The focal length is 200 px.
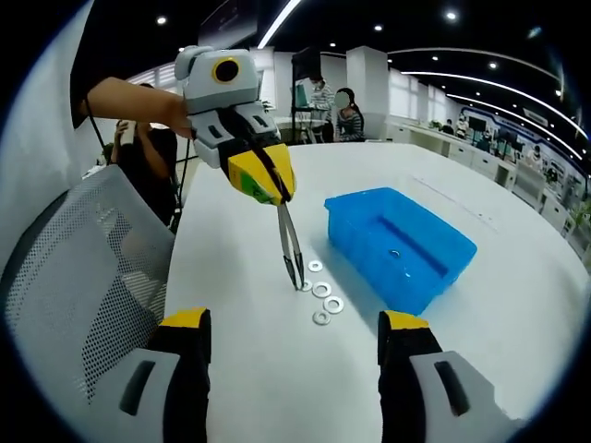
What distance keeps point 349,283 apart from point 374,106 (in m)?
4.476

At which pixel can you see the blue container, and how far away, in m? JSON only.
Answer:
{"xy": [397, 244], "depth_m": 0.238}

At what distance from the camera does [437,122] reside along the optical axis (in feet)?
11.978

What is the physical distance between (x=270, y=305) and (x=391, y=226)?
20.6 centimetres

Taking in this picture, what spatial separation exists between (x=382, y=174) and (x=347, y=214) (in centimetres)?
29.5

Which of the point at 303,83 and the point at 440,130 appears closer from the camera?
the point at 303,83

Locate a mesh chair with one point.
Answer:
[84, 287]

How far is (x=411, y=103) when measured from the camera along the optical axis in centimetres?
399.0

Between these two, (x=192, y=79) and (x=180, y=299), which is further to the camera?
(x=180, y=299)

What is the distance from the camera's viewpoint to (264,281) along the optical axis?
198 mm

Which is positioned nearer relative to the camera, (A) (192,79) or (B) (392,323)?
(B) (392,323)

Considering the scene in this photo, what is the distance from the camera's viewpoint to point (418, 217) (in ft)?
0.739

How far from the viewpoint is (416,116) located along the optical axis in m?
4.207

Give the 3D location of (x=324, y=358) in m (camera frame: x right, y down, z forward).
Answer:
(0.022, 0.106, 0.128)

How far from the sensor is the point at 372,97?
10.785 ft

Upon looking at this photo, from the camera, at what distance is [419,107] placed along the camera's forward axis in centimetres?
407.9

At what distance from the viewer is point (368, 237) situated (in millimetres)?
177

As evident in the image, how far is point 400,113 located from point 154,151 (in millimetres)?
5524

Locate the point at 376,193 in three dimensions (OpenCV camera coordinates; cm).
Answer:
(11.4, -4.6, 26.3)
